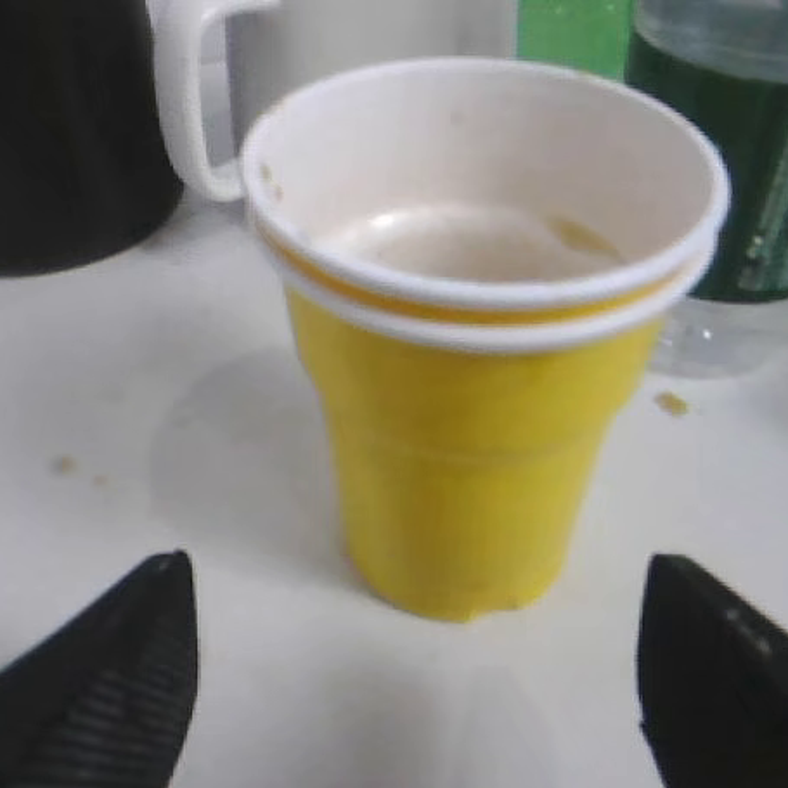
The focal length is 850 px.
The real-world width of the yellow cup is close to 6.0 cm.
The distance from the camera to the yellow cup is 10.8 cm.
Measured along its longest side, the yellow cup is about 8.7 cm.
